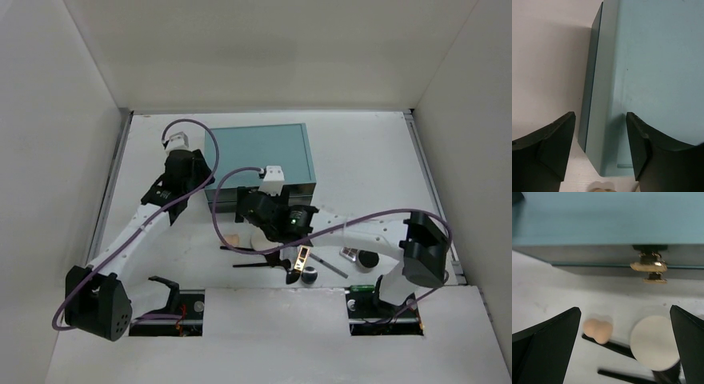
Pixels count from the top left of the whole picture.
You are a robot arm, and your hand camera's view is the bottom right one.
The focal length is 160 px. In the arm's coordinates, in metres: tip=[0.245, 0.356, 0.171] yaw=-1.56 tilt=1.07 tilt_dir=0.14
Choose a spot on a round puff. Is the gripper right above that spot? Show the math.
Round puff: at (654, 342)
Going straight down, the gripper lands at: (647, 313)
Error right in the image ≈ 0.014 m
Error up in the image ≈ -0.048 m
Image right, in the arm's axes = (cos(yaw), sin(yaw)) = (cos(-1.56), sin(-1.56)) = (0.011, -1.000)
Image up, in the arm's axes = (-sin(yaw), cos(yaw)) = (1.000, 0.011)
Move = error right * image right + error up * image up = 0.014 * (0.011, -1.000) + (-0.048) * (1.000, 0.011) = (-0.048, -0.015) m
Goal = tip + move = (0.245, 0.356) + (-0.048, -0.015) = (0.197, 0.341) m
Length of the move = sqrt((-0.048)^2 + (-0.015)^2) = 0.050 m
Lined up (within 0.02 m)? 0.050 >= 0.02, so no
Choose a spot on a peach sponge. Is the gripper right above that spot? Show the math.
Peach sponge: at (597, 330)
Going straight down, the gripper lands at: (647, 313)
Error right in the image ≈ -0.081 m
Error up in the image ≈ -0.028 m
Image right, in the arm's axes = (cos(yaw), sin(yaw)) = (cos(-1.56), sin(-1.56)) = (0.011, -1.000)
Image up, in the arm's axes = (-sin(yaw), cos(yaw)) = (1.000, 0.011)
Move = error right * image right + error up * image up = -0.081 * (0.011, -1.000) + (-0.028) * (1.000, 0.011) = (-0.029, 0.081) m
Goal = tip + move = (0.245, 0.356) + (-0.029, 0.081) = (0.216, 0.437) m
Length of the move = sqrt((-0.029)^2 + 0.081^2) = 0.086 m
Lined up (within 0.02 m)? 0.086 >= 0.02, so no
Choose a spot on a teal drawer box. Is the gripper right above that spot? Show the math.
Teal drawer box: at (621, 216)
Going straight down, the gripper lands at: (647, 313)
Error right in the image ≈ 0.003 m
Error up in the image ≈ 0.086 m
Image right, in the arm's axes = (cos(yaw), sin(yaw)) = (cos(-1.56), sin(-1.56)) = (0.011, -1.000)
Image up, in the arm's axes = (-sin(yaw), cos(yaw)) = (1.000, 0.011)
Move = error right * image right + error up * image up = 0.003 * (0.011, -1.000) + 0.086 * (1.000, 0.011) = (0.086, -0.002) m
Goal = tip + move = (0.245, 0.356) + (0.086, -0.002) = (0.331, 0.354) m
Length of the move = sqrt(0.086^2 + (-0.002)^2) = 0.086 m
Lined up (within 0.02 m)? 0.086 >= 0.02, so no
